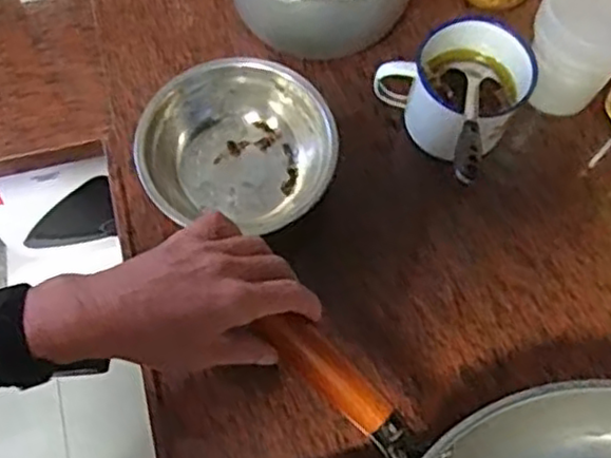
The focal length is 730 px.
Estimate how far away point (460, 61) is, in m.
0.656
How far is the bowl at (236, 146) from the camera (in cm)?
71.1
